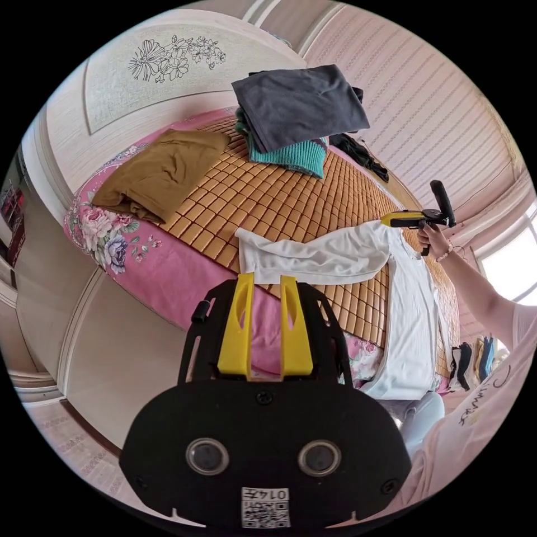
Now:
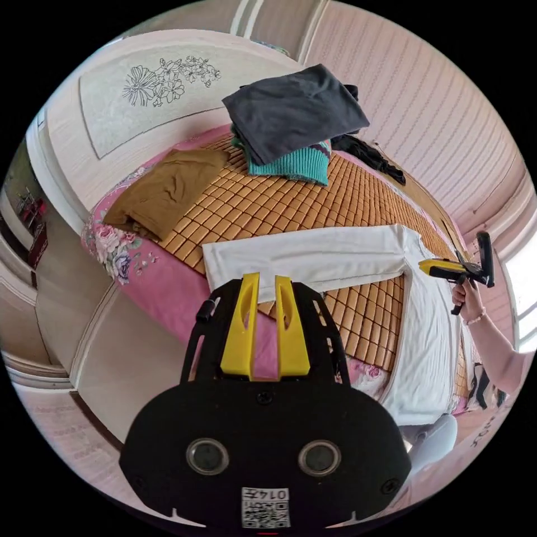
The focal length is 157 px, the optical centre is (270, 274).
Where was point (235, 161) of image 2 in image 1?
[234, 146]
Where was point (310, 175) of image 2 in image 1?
[309, 167]
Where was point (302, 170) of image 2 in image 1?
[302, 161]
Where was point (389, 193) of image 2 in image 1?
[374, 189]
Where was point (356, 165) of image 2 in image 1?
[345, 161]
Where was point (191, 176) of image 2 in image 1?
[191, 157]
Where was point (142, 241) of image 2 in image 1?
[140, 224]
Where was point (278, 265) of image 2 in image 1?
[286, 251]
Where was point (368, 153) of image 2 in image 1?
[356, 150]
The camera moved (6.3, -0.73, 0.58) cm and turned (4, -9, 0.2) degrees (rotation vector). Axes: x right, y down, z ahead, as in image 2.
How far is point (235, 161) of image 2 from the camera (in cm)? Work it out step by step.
Match in image 1: (234, 146)
Lens distortion: too large to triangulate
Estimated depth ≈ 42.3 cm
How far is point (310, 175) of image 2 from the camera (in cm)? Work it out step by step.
Match in image 1: (309, 167)
Lens distortion: too large to triangulate
Estimated depth ≈ 39.6 cm
